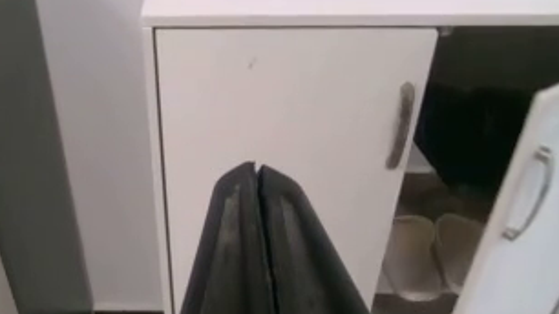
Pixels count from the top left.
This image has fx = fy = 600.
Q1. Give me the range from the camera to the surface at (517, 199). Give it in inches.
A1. I'd estimate 20.3 inches.

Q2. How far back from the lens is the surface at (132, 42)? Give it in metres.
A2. Approximately 0.749 metres.

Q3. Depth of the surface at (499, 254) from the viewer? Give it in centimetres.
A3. Somewhere near 55.4 centimetres.

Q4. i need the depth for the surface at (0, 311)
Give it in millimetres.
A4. It's 645 millimetres away.

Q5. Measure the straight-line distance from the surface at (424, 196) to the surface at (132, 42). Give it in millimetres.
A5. I get 450 millimetres.

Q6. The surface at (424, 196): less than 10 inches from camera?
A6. no

